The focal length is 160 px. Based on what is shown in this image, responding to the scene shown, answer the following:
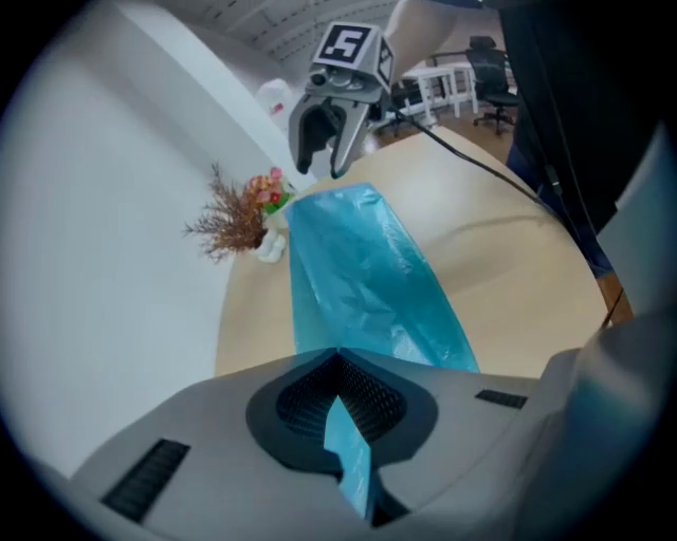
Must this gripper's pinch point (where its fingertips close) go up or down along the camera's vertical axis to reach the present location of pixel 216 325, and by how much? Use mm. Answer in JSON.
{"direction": "down", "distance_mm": 160}

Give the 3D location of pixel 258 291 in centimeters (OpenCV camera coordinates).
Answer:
(-24.7, 6.9, 46.7)

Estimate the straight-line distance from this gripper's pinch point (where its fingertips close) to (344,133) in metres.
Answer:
0.216

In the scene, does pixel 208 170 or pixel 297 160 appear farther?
pixel 208 170

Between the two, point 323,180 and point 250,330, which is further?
point 323,180

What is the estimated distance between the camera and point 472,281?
0.209m

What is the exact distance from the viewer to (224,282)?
1.946 feet

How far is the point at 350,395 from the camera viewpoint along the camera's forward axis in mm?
86

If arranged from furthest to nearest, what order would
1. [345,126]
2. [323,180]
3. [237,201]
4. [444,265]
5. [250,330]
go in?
[323,180]
[250,330]
[237,201]
[444,265]
[345,126]

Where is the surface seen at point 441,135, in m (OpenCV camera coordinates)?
(0.345, -0.444, 0.377)

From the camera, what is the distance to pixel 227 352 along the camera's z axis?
42.4 centimetres

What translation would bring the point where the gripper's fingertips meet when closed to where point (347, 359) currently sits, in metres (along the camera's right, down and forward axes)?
(-0.002, 0.002, -0.020)

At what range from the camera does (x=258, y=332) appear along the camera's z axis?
39.2 centimetres

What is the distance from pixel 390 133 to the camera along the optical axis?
2.104 m

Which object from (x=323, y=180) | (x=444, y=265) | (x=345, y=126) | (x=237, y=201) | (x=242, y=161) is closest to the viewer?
(x=345, y=126)

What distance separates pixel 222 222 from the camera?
0.327 m

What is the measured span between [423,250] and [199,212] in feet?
2.799

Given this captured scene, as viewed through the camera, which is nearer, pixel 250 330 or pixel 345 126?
pixel 345 126

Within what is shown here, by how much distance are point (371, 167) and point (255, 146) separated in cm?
66.7

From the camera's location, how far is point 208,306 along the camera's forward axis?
49.6 cm

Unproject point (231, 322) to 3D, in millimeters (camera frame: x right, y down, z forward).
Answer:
(-367, 186, 477)

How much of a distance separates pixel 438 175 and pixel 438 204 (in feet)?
0.336

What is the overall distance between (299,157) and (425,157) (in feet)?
1.303

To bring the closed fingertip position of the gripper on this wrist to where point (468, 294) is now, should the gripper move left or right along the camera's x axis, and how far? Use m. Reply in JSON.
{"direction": "right", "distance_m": 0.195}

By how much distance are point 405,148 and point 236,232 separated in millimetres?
568

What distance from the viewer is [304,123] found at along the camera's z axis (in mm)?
160

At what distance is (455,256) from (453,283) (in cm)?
5.1
